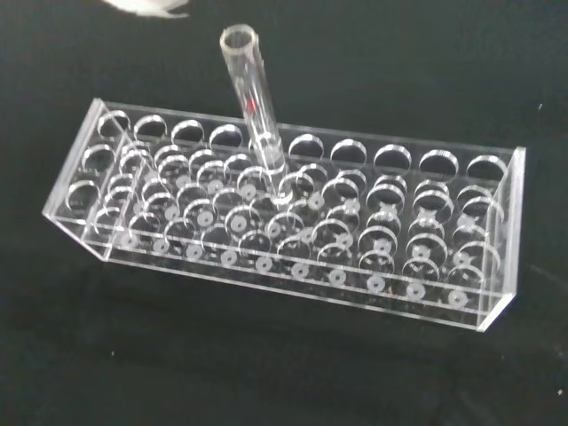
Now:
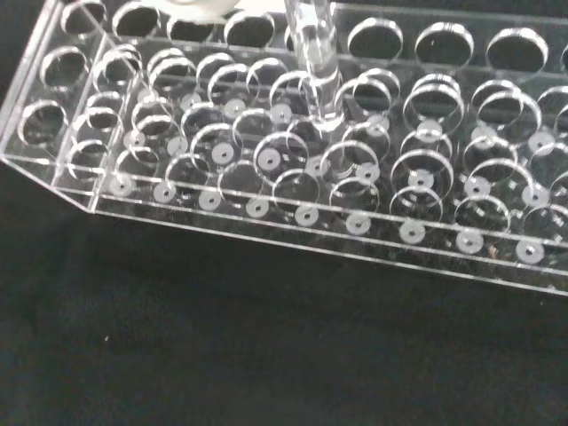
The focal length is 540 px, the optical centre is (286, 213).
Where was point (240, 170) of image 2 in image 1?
[217, 230]
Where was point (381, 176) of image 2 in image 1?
[317, 237]
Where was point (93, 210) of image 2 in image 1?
[107, 259]
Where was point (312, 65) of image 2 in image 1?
[267, 161]
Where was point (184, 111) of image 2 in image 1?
[179, 189]
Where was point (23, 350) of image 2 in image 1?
[49, 362]
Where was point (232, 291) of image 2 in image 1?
[207, 318]
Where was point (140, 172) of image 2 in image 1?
[147, 229]
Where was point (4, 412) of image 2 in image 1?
[33, 408]
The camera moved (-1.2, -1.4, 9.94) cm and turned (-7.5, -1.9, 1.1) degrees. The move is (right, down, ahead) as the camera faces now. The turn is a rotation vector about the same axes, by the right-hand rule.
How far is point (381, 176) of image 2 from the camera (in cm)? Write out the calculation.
Same point in image 1: (317, 237)
Lens distortion: small
With the camera's turn undone = (317, 237) rotated by (7.5, 1.9, -1.1) degrees = (335, 165)
Disparity in x = 335 − 381 = -46 px
Pixels from centre = 335 − 286 = 49 px
Depth = (focal length × move right − pixels from centre × move ahead) / disparity = (540 × (-1.2) − 49 × 9.94) / (-46) = (-648 − 487.06) / (-46) = -1135.06 / (-46) = 24.7 cm
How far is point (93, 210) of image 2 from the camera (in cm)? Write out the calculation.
Same point in image 1: (107, 259)
Lens distortion: small
With the camera's turn undone = (107, 259) rotated by (7.5, 1.9, -1.1) degrees = (127, 191)
Disparity in x = 127 − 93 = 34 px
Pixels from centre = 127 − 286 = -159 px
Depth = (focal length × move right − pixels from centre × move ahead) / disparity = (540 × (-1.2) − (-159) × 9.94) / 34 = (-648 − (-1580.46)) / 34 = 932.46 / 34 = 27.4 cm
